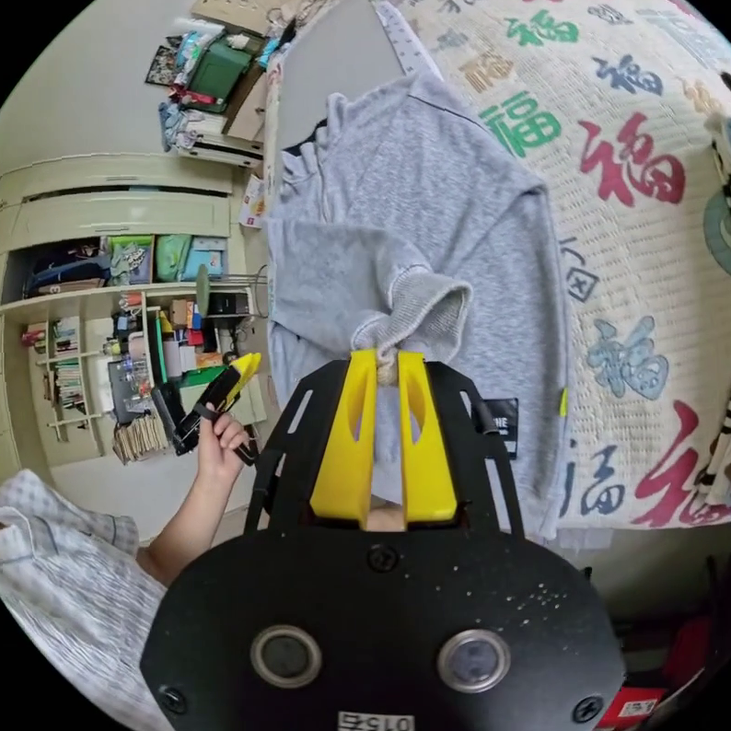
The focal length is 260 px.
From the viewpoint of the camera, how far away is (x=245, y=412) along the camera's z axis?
9.056ft

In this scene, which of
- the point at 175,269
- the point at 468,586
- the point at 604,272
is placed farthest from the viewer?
the point at 175,269

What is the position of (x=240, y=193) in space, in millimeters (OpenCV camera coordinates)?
(-1620, -2137, 2692)

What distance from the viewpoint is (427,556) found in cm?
4.6

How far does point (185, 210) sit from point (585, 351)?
357.5 centimetres

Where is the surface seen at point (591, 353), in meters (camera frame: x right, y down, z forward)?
(0.294, -0.016, 0.260)

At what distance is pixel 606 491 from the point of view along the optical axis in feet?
0.820

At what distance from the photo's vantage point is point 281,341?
0.741 metres

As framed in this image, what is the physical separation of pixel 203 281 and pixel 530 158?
2391mm

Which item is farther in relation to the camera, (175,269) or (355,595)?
(175,269)

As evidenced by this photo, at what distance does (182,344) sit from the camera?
2693 mm

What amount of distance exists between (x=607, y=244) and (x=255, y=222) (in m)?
2.718

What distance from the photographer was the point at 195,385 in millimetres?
2585

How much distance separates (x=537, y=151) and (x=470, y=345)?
32.1cm

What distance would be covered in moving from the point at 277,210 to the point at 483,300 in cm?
72.0

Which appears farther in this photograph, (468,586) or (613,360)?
(613,360)

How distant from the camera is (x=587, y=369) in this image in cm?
26.8

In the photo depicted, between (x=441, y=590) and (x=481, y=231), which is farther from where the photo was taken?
(x=481, y=231)

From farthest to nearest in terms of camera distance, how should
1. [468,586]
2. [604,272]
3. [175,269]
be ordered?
[175,269], [604,272], [468,586]

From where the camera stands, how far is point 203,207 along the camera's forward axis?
243.9 cm

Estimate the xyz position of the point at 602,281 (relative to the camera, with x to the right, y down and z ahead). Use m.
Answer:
(0.297, -0.107, 0.233)

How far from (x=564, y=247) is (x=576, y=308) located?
0.281 ft

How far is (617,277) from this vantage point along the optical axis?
218 mm
